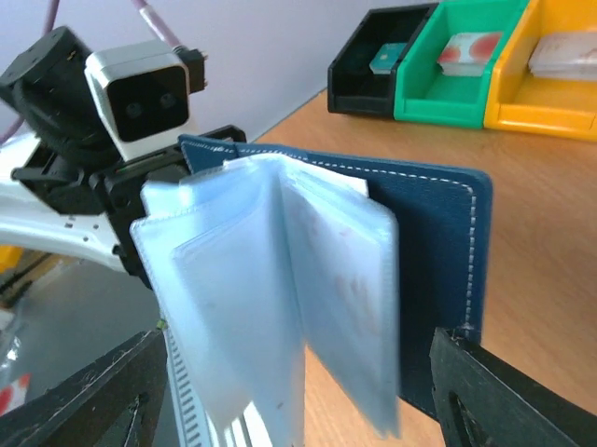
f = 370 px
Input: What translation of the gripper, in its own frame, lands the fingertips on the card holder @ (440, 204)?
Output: 3.6 cm to the right; 3.5 cm up; 1.4 cm forward
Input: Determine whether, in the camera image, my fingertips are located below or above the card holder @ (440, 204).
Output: below
